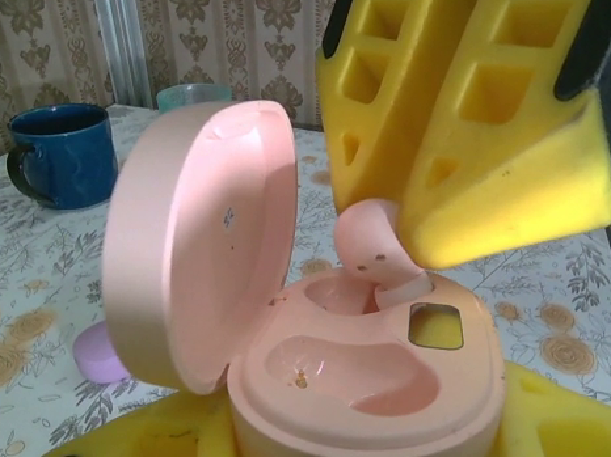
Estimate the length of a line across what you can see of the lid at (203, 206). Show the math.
Physical size ≈ 3.7 cm
Opposite edges: (177, 387), (218, 103)
Apparent size = √((218 - 177)² + (387 - 103)²) = 287 px
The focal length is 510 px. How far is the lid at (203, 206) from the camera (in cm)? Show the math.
Distance from the camera = focal length × physical size / apparent size = 510 × 3.7 / 287 = 6.6 cm
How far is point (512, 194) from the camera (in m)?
0.08
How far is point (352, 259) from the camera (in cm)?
8.9
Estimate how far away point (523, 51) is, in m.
0.08
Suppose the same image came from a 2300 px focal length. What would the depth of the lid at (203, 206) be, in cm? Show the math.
Distance from the camera = focal length × physical size / apparent size = 2300 × 3.7 / 287 = 29.7 cm
